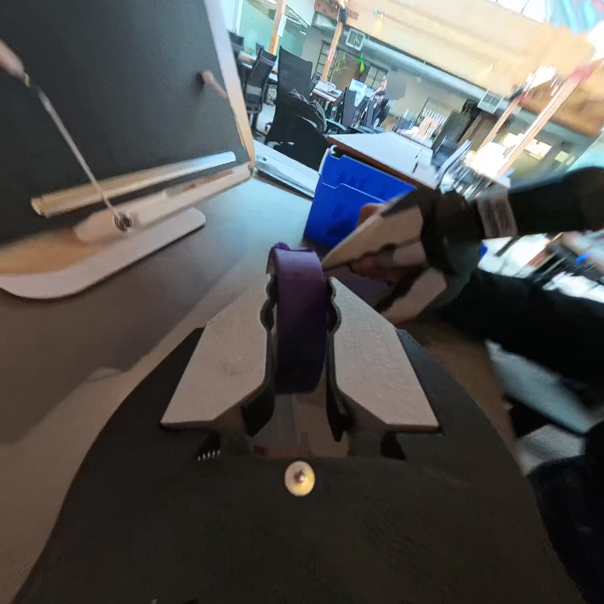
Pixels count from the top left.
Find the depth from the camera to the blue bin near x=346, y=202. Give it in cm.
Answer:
About 37.4 cm
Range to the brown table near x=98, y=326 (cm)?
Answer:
About 20.1 cm
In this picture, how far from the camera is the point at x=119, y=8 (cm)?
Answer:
About 16.9 cm
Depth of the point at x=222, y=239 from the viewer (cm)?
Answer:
About 34.4 cm
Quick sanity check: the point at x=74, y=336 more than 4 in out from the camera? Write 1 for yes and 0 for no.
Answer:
1
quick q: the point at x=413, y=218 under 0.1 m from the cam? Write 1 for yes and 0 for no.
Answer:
0
